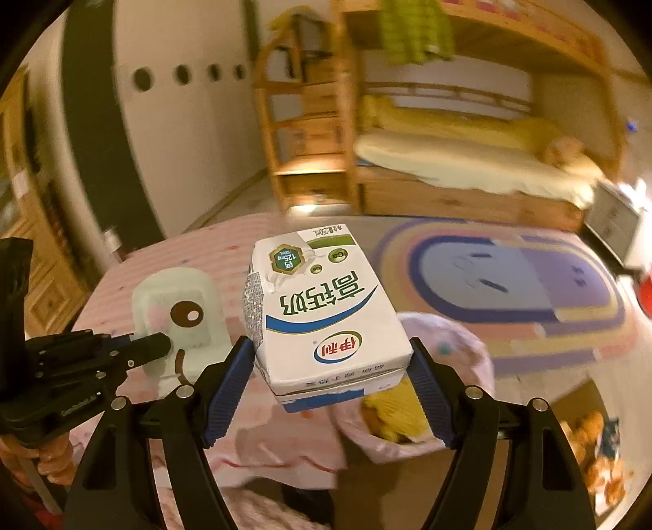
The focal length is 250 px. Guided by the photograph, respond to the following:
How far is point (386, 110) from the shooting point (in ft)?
5.600

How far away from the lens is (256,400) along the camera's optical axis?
203 millimetres

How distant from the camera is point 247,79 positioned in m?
1.727

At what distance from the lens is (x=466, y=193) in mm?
1116

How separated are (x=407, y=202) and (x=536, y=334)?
90.1 cm

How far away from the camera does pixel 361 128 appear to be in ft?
5.208

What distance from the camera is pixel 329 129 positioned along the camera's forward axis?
1408mm

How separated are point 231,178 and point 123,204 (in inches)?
41.74

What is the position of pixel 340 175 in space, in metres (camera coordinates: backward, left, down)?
(-1.380, -0.066, -0.592)

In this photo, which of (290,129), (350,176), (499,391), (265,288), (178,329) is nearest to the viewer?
(265,288)

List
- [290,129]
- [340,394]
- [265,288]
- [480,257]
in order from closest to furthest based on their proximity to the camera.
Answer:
[340,394], [265,288], [480,257], [290,129]

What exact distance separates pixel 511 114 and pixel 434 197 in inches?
75.61

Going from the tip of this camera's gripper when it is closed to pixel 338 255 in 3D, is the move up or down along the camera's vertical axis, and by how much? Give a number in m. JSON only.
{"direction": "up", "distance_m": 0.049}

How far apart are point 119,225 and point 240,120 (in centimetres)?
144.7

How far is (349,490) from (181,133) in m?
1.833

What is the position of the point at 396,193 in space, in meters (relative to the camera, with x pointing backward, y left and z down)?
(-1.226, -0.348, -0.438)

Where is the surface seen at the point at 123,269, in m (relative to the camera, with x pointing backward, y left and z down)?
(-0.431, 0.471, -0.019)

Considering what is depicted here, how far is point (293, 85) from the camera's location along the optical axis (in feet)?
4.510

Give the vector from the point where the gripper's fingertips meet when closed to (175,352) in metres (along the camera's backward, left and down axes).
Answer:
(-0.027, 0.116, 0.019)

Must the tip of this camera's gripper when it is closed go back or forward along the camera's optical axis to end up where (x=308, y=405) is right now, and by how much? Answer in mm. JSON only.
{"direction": "back", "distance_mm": 19}

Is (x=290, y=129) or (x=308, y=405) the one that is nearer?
(x=308, y=405)

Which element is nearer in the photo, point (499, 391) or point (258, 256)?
point (258, 256)

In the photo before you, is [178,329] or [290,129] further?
[290,129]

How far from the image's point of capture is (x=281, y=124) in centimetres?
130.6

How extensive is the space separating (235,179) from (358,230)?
4.291 ft

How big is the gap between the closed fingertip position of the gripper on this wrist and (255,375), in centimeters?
13.3

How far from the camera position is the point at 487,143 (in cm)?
155.9
